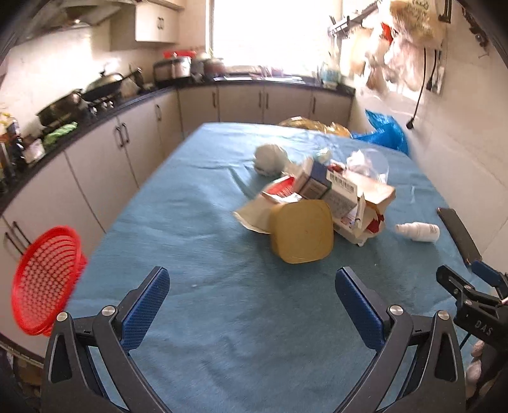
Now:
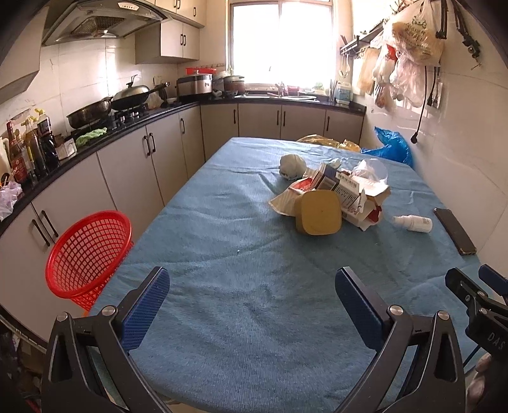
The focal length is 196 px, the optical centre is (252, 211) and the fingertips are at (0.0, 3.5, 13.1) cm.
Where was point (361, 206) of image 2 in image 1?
[360, 219]
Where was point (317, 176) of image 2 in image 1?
[301, 178]
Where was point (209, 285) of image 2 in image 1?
[158, 335]
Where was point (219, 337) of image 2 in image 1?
[174, 400]
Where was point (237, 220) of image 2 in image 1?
[196, 239]
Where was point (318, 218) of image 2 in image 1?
[300, 241]
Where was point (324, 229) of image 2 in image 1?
[308, 255]
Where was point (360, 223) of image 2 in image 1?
[358, 239]
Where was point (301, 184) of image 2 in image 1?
[279, 188]
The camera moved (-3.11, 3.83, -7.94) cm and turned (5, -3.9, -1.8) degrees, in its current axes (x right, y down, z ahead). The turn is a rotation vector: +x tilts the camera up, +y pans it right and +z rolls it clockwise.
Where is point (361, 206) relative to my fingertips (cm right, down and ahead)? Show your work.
In image 1: (360, 219)
Lens distortion: large, but it mostly cancels out here
Corrected for the turn = (360, 219) rotated by (-5, 3.9, 1.8) degrees = (379, 241)
Parallax in y = 241 - 206 = 35 px
Pixels from centre = 241 - 211 = 30 px
Depth = (focal length × move down - pixels from centre × move ahead) / parallax = (196 × 3.83 - 30 × (-7.94)) / 35 = (750.68 - (-238.2)) / 35 = 988.88 / 35 = 28.3 cm
Right of the camera ≈ 17.6 cm
Down from the camera ≈ -0.8 cm
Offset = (right, down, depth) - fingertips = (17.6, -0.8, 28.3) - (0.0, 3.5, 13.1) = (17.6, -4.3, 15.2) cm
If I closed now, would that point be between the fingertips? no
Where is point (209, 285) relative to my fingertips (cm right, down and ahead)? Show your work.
In image 1: (158, 335)
Lens distortion: too large to triangulate
Depth by eye ≈ 21.7 cm
Right of the camera ≈ -5.2 cm
Down from the camera ≈ 8.8 cm
Offset = (right, down, depth) - fingertips = (-5.2, 8.8, 21.7) - (0.0, 3.5, 13.1) = (-5.2, 5.3, 8.6) cm
If I closed now, would that point be between the fingertips? no
